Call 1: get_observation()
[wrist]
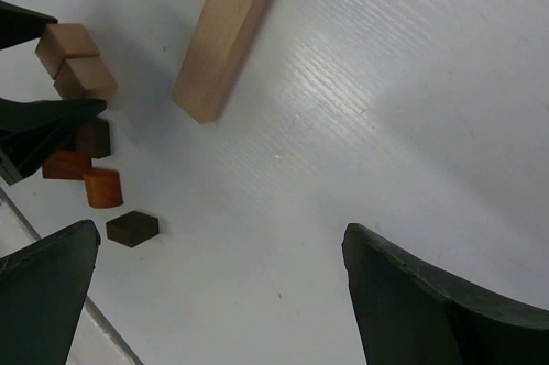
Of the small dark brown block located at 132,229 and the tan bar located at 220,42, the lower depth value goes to the tan bar.
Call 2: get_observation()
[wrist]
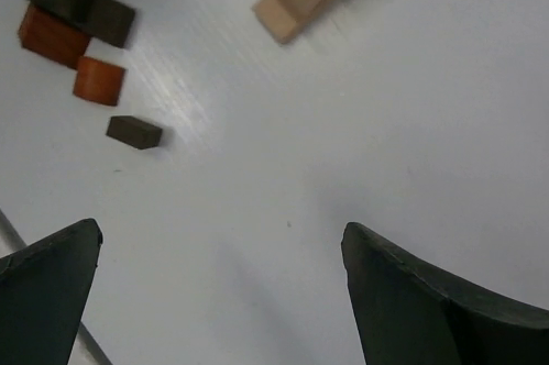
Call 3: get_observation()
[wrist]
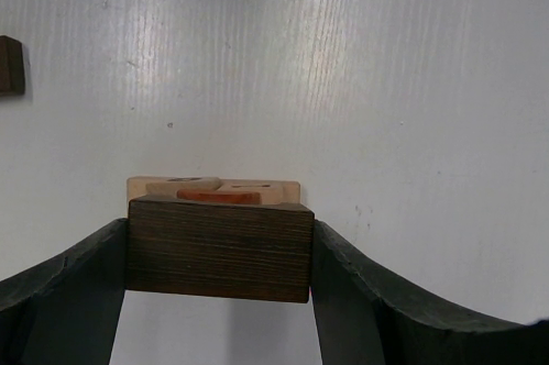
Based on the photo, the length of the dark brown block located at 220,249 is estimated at 5.8 cm.
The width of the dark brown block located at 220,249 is 2.9 cm.
